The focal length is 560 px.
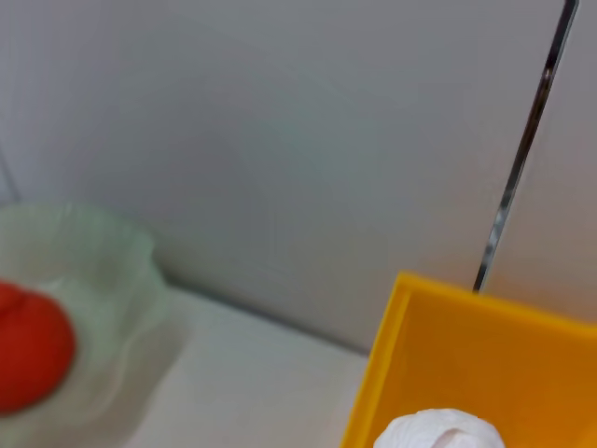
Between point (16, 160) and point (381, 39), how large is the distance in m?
0.347

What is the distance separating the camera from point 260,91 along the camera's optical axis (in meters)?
0.346

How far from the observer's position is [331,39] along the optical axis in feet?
0.992

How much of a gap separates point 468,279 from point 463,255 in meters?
0.018

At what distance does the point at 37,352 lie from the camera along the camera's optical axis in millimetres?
371

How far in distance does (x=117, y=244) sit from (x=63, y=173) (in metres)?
0.084

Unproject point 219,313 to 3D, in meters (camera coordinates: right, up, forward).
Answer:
(-0.067, -0.069, 0.445)

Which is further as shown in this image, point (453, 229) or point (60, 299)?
point (60, 299)

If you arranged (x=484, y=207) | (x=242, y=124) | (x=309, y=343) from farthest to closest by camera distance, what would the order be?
(x=309, y=343), (x=242, y=124), (x=484, y=207)

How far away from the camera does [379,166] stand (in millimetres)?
335

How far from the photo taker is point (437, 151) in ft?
1.027

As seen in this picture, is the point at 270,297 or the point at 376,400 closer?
the point at 376,400

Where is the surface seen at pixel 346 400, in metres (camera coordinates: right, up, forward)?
(0.029, -0.121, 0.390)

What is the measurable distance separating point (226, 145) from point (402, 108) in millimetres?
132

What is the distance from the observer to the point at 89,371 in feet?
1.330

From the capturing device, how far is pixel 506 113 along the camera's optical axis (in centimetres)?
28.5

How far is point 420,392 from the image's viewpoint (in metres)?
0.379

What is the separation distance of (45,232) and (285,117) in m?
0.239

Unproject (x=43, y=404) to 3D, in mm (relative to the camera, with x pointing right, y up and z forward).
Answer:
(-176, -121, 385)

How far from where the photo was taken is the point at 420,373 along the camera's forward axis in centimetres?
37.0

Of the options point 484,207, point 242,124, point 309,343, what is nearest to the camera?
point 484,207

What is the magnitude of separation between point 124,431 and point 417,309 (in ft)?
0.676
